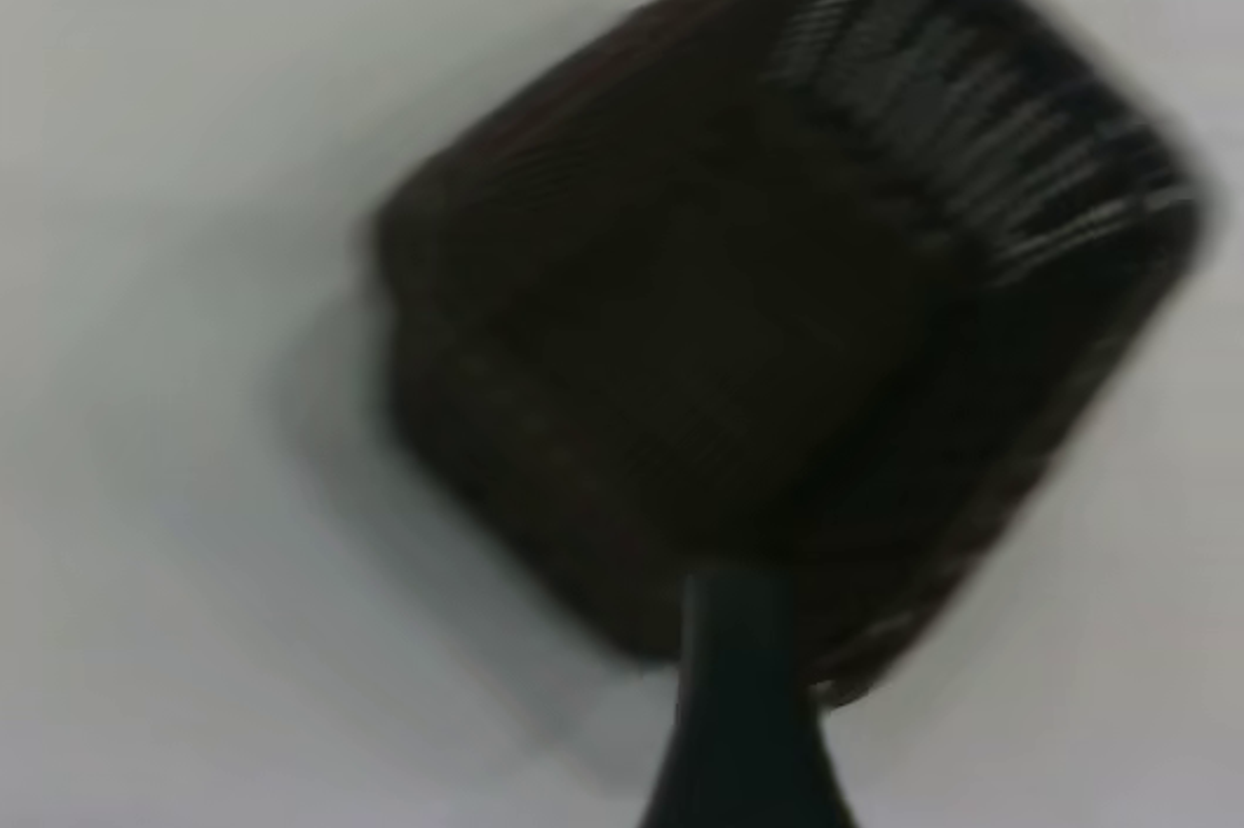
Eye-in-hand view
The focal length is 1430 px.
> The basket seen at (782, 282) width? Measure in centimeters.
26.8cm
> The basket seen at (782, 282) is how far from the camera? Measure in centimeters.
56.5cm
